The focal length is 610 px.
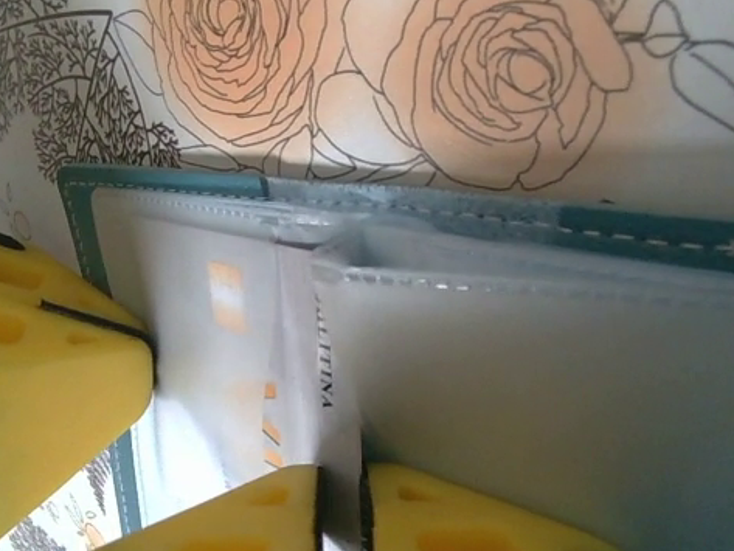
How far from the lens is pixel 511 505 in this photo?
3.03 inches

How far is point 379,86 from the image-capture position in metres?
0.076

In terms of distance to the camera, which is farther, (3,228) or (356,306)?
(3,228)

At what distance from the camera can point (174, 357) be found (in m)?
0.119

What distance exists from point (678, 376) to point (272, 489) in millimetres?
52

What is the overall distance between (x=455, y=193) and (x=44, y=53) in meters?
0.091

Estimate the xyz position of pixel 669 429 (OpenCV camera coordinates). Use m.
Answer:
(0.033, 0.017, 0.068)

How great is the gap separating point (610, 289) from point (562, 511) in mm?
31

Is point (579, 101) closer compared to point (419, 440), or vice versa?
point (579, 101)

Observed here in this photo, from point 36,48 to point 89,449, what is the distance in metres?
0.079

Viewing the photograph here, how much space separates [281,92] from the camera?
0.085 meters

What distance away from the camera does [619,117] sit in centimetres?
6.2

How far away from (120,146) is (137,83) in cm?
1.4

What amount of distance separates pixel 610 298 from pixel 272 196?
50 millimetres

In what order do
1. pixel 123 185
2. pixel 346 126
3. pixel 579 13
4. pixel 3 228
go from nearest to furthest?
pixel 579 13 → pixel 346 126 → pixel 123 185 → pixel 3 228

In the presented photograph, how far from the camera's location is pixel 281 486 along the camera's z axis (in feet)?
0.268

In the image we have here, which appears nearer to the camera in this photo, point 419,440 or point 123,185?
point 419,440

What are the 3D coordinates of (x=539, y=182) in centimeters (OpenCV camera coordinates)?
(1.9, -1.1, 6.9)

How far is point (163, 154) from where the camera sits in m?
0.104

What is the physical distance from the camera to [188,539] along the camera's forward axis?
0.069 meters

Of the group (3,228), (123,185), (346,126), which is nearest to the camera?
(346,126)

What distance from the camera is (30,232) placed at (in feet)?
0.467

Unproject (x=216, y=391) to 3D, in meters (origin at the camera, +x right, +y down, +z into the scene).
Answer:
(-0.029, 0.022, 0.115)
